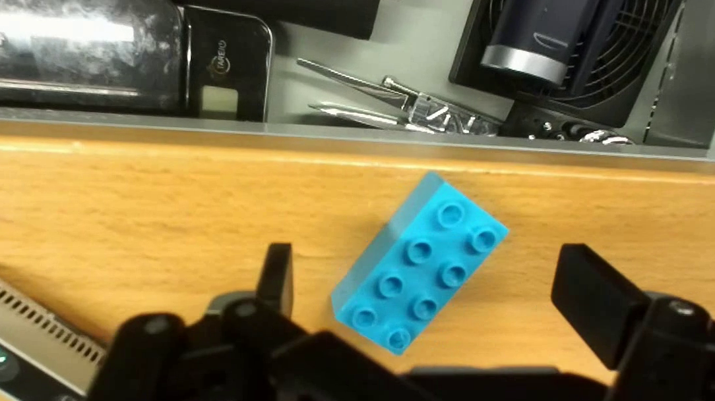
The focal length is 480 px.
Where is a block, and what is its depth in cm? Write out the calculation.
Position in the image: (422, 270)
Edges: (361, 335), (470, 200)
Size in the image = √((470 - 361)² + (335 - 200)²) = 174 px
Physical size ≈ 6.9 cm
Depth = focal length · physical size / size in the image = 480 · 6.9 / 174 = 19.0 cm
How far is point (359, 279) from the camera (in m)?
0.193
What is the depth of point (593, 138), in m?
0.318
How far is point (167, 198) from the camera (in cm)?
18.4
